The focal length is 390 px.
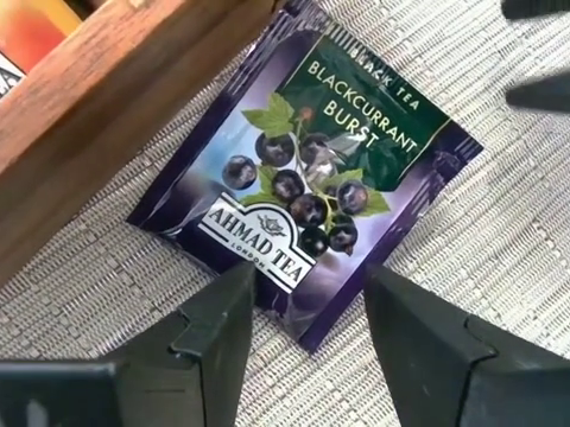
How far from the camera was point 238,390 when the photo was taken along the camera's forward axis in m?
0.09

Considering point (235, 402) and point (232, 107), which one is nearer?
point (235, 402)

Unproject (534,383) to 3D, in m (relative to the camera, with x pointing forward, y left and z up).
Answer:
(0.048, -0.031, -0.021)

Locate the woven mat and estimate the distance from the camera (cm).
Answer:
(563, 285), 14.7 cm

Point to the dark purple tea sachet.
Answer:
(302,178)

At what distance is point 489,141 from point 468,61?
1.18 inches

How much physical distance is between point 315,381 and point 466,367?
74 millimetres

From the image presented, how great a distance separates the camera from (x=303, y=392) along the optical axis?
124mm

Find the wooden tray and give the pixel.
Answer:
(76,131)

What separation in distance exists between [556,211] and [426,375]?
11.1 cm

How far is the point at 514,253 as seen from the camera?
0.14 m

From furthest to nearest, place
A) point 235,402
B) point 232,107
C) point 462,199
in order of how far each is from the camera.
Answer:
point 462,199 → point 232,107 → point 235,402

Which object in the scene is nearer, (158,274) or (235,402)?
(235,402)

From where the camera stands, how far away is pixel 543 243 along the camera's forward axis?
0.14m

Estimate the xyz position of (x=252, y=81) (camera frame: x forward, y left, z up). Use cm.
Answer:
(10.6, 0.9, 3.6)

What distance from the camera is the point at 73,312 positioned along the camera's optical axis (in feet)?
0.38

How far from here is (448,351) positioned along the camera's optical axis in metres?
0.07

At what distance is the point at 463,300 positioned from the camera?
13.8 cm

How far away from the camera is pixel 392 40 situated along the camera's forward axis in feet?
0.44

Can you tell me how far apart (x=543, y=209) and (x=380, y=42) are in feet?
0.29
